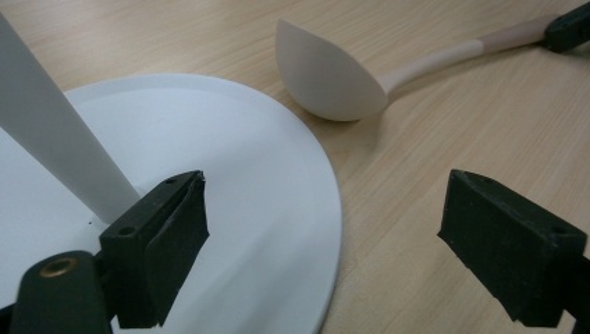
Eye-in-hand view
Operator: What is the depth value of the spot at pixel <48, 166> (inches)? Digits only.
Robot: 4.2
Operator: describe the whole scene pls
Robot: Two black gripper fingers are open over a light wood-grain table. A round white disc with a white post rising from it fills the left side. A beige ladle lies beyond it toward the upper right, with something black at the end of its handle.
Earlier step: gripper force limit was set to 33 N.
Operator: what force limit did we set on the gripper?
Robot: 33 N
Operator: Looking at this photo, would you say the spot at pixel <185, 266> is nearer to the camera than the spot at pixel <395, 183>?
Robot: Yes
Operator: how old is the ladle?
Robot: Can't tell from the photo.
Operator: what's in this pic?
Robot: A beige ladle lying on a light wood-grain table next to a round white disc with a white post on it, with black gripper fingers in the foreground.
